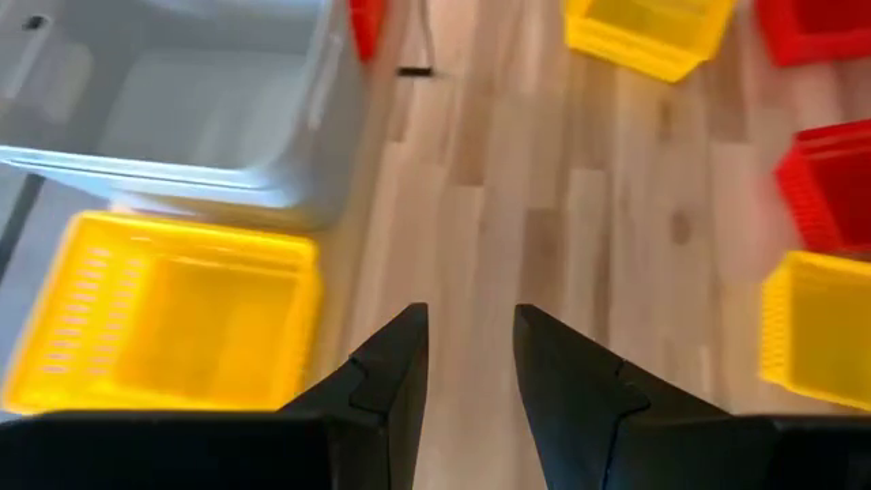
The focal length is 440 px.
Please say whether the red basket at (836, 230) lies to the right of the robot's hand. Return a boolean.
true
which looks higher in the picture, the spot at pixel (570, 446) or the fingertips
the fingertips
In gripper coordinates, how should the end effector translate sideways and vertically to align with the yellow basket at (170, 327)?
18.9 cm left and 9.3 cm down
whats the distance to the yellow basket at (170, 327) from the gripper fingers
about 26.3 cm
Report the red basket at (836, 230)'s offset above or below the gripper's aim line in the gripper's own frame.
5.5 cm down
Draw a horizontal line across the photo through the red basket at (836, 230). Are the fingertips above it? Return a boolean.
false
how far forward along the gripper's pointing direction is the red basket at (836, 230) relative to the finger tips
about 25.2 cm
